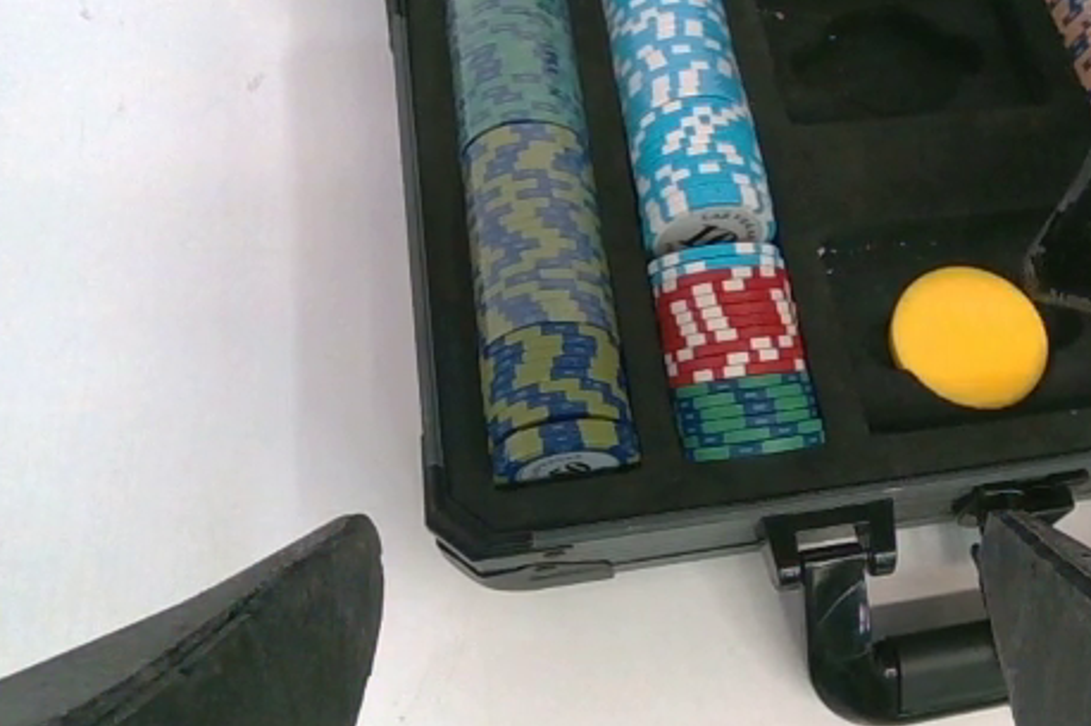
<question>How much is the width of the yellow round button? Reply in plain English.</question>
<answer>Around 1.9 in, I'd say.</answer>
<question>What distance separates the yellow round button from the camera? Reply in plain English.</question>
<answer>The depth is 12.5 in.</answer>
